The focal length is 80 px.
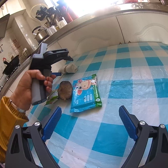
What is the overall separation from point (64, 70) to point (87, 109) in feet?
0.75

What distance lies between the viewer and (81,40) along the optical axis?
1.397ft

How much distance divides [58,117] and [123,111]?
0.09m

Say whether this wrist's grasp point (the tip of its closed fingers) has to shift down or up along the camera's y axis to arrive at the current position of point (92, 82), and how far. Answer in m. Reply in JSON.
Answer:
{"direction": "up", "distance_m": 0.044}

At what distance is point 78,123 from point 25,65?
0.78m

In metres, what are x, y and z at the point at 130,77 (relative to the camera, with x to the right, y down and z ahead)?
(0.119, -0.019, 0.179)

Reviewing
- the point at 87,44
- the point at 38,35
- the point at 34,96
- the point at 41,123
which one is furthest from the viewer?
the point at 38,35

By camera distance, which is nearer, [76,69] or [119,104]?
[119,104]

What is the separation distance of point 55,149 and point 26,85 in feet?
0.54

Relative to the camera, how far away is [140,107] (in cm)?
11.6

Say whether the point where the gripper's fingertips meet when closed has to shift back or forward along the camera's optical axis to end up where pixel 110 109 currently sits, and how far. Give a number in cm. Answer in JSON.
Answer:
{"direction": "forward", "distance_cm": 2.0}

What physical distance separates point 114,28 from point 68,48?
1.050 feet

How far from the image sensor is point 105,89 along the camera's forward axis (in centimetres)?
19.4

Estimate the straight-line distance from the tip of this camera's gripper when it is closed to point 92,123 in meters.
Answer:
0.04

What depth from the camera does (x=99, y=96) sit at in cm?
17.7

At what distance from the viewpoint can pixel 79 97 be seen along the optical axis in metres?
0.20

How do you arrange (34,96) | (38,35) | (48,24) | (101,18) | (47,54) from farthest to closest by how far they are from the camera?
(48,24) → (38,35) → (101,18) → (47,54) → (34,96)

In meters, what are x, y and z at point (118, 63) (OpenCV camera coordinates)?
(0.116, -0.071, 0.247)

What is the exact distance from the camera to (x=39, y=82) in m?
0.18

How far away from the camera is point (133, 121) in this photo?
67 millimetres

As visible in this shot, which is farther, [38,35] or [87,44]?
[38,35]

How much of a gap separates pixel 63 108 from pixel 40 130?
0.494 ft

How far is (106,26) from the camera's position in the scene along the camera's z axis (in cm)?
31.8

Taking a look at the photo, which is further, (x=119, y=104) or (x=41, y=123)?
(x=119, y=104)

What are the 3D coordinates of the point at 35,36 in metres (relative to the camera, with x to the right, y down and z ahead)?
(-0.609, -0.576, 0.720)

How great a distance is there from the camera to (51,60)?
22.8cm

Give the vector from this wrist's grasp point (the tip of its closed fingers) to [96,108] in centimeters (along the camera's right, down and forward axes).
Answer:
(1.4, 1.4, 3.6)
